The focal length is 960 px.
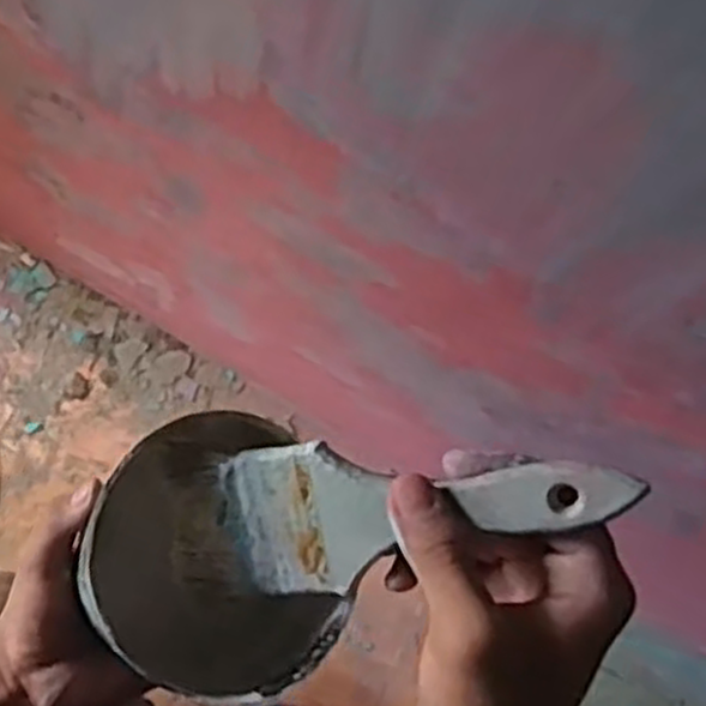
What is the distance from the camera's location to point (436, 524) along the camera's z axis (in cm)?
36.1

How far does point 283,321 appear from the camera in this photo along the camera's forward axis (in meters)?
1.365

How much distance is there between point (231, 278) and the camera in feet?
4.416

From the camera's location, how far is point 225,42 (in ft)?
2.558

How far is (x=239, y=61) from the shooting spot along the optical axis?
78.9cm

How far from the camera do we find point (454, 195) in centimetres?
79.0

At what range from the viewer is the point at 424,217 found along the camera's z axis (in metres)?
0.820

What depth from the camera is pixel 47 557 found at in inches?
18.39

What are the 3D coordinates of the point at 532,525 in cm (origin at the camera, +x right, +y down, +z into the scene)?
(6.4, 6.3, 35.9)

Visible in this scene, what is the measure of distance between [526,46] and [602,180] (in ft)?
0.416

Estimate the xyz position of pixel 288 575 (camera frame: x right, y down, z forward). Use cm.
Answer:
(-2.8, 9.4, 40.0)

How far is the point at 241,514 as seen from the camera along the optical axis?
399mm

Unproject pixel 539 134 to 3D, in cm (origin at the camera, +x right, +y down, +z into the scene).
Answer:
(12.2, -14.5, 65.9)
